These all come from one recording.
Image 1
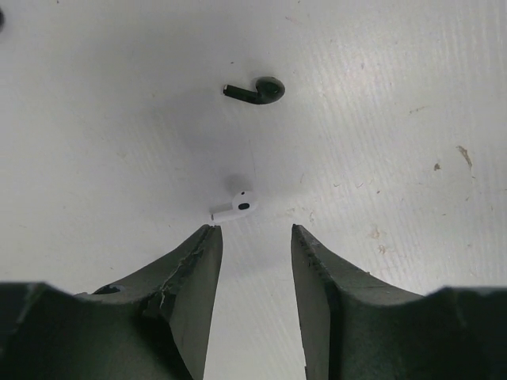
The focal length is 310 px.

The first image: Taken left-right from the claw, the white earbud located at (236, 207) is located 1.1 cm left.
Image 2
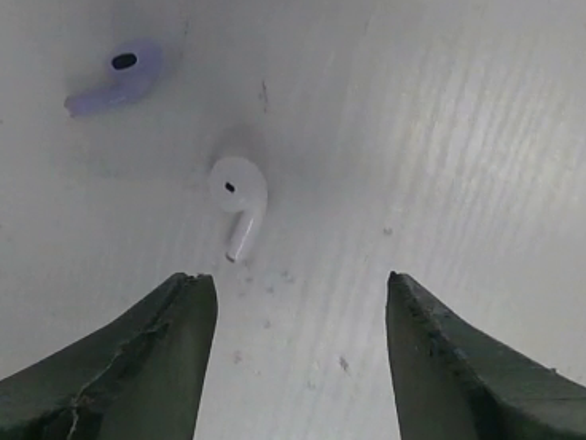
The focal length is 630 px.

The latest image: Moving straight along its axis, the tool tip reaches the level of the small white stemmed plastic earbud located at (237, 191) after 4.1 cm.
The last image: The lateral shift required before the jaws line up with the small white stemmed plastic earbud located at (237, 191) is 1.7 cm left.
